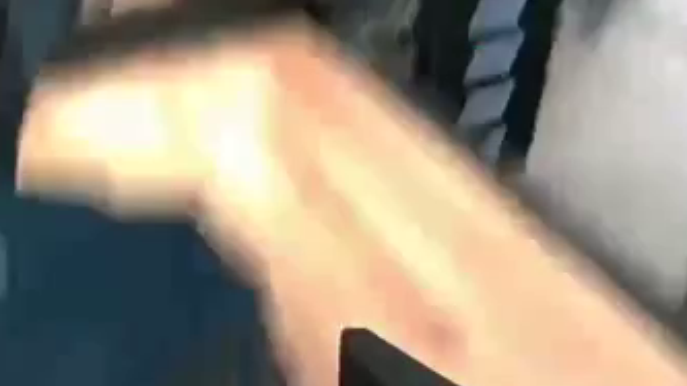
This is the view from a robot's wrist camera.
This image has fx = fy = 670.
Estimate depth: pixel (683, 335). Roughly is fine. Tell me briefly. Close to 25 cm.
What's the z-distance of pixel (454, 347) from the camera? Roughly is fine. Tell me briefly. Its depth is about 24 cm.
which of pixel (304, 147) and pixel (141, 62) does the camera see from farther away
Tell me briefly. Pixel (141, 62), I'd say.
